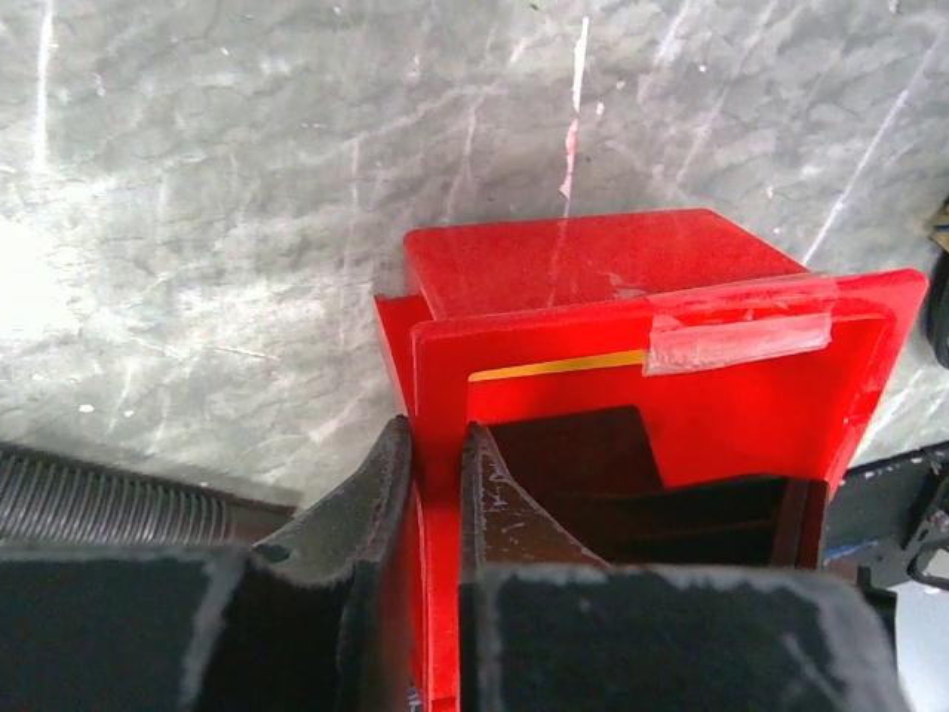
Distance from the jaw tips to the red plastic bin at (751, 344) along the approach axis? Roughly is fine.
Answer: 9 mm
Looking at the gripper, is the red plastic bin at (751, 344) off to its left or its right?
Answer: Right
